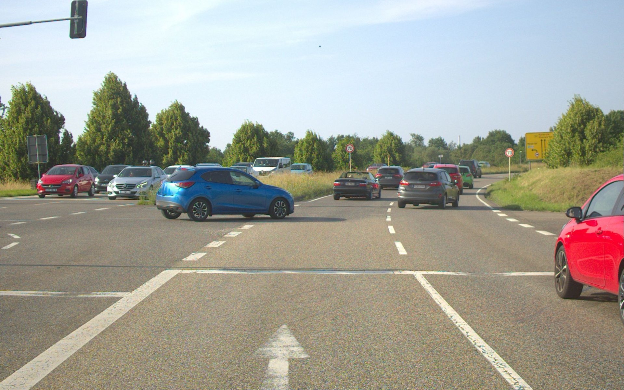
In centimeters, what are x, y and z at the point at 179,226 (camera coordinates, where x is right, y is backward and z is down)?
(-315, -2701, 84)

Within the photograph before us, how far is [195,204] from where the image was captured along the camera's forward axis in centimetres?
2971

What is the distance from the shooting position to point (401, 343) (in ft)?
31.8

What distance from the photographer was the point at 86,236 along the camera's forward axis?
22.8 meters

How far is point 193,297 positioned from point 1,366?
4.59m

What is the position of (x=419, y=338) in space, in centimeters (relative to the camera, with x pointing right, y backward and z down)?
(98, -998, 132)

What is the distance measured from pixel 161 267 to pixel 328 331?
660cm

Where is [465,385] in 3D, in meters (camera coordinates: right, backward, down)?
(1.10, -7.88, 1.37)

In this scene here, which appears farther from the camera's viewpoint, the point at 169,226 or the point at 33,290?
the point at 169,226

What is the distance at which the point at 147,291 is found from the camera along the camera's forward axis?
44.7 feet

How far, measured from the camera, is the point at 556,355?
912cm

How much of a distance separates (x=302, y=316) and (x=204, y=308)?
46.2 inches

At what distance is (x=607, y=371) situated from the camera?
852cm

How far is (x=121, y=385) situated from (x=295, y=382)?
122 centimetres

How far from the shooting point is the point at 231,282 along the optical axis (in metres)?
14.7

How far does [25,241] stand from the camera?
70.1ft

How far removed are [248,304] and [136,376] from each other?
13.9 ft

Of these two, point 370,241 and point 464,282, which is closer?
point 464,282

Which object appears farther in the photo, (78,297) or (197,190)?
(197,190)

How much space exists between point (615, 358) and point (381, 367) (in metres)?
2.11

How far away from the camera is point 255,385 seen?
25.7 feet

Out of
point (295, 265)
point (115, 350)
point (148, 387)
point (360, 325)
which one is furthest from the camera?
point (295, 265)

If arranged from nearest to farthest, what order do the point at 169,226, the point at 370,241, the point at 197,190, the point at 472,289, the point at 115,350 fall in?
the point at 115,350, the point at 472,289, the point at 370,241, the point at 169,226, the point at 197,190
